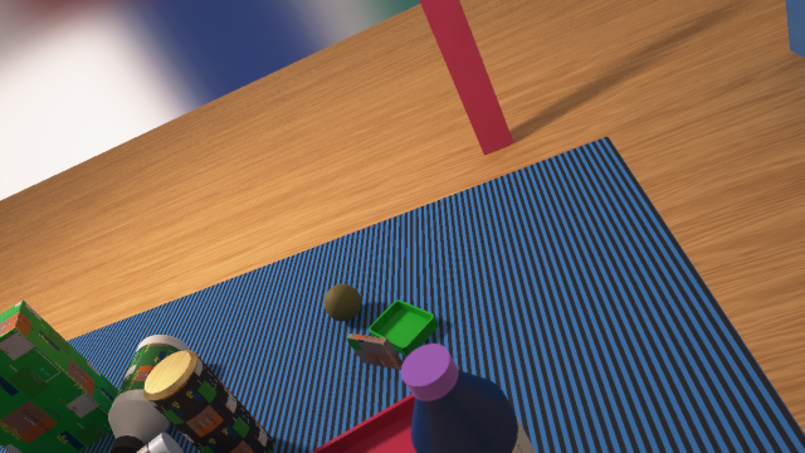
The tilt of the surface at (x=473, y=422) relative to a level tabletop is 61°.
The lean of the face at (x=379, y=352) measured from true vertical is 0°.
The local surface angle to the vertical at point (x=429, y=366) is 90°.
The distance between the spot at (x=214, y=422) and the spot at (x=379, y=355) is 0.163 m.
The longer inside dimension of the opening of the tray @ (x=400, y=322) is 0.060 m.
